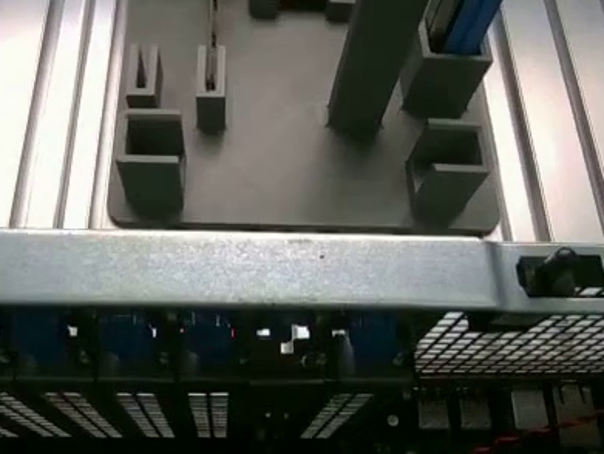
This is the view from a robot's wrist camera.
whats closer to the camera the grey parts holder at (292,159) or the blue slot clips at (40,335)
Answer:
Pretty sure it's the blue slot clips.
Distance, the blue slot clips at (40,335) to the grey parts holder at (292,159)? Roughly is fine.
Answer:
~22 cm
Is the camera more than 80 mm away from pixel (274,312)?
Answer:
yep
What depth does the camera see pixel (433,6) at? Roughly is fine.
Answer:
34 cm from the camera.
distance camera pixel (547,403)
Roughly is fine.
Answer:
Estimated at 24 cm.
